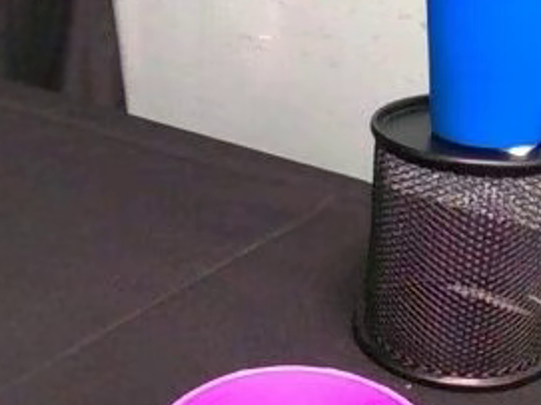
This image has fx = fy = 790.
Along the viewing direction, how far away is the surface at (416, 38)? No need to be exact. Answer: 78 centimeters.
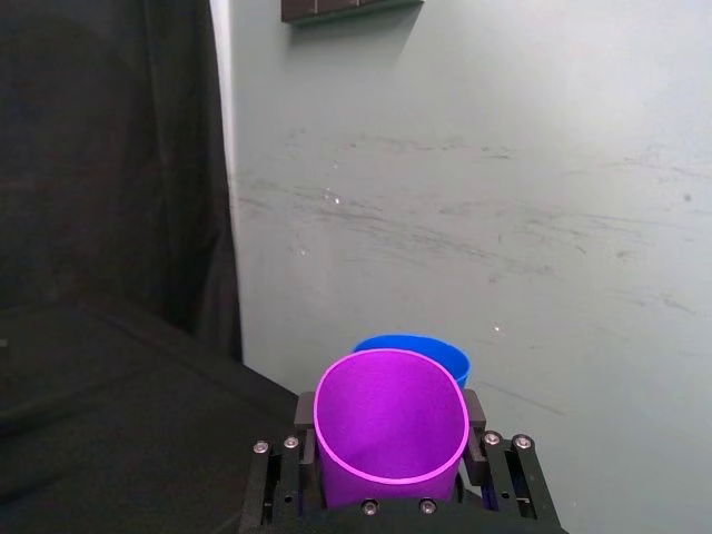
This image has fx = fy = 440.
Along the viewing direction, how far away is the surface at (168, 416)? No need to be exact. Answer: 46 centimeters.
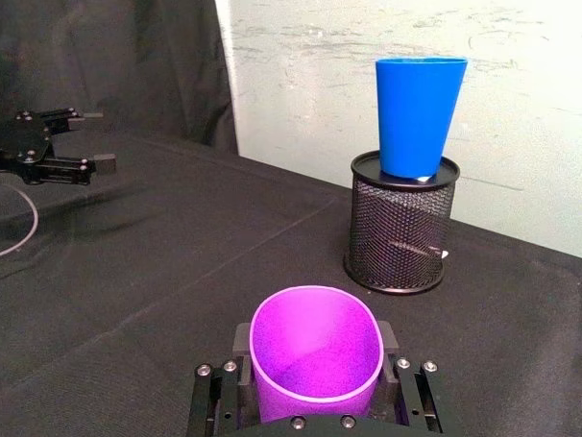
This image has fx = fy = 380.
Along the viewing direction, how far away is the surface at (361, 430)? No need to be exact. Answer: 10 centimeters.
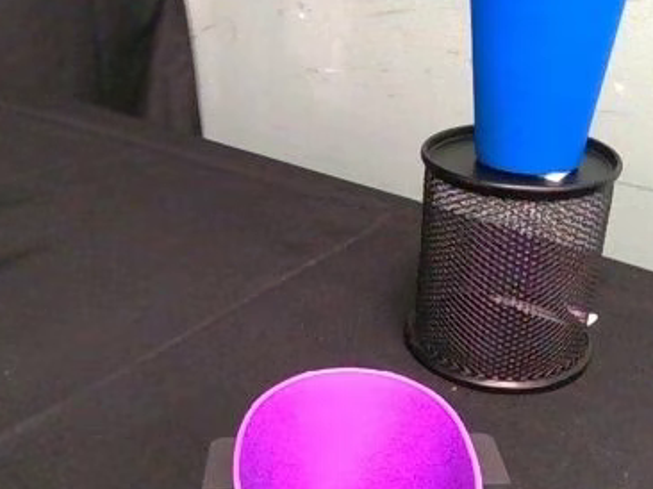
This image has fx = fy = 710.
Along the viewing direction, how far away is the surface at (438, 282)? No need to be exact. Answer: 32 centimeters.
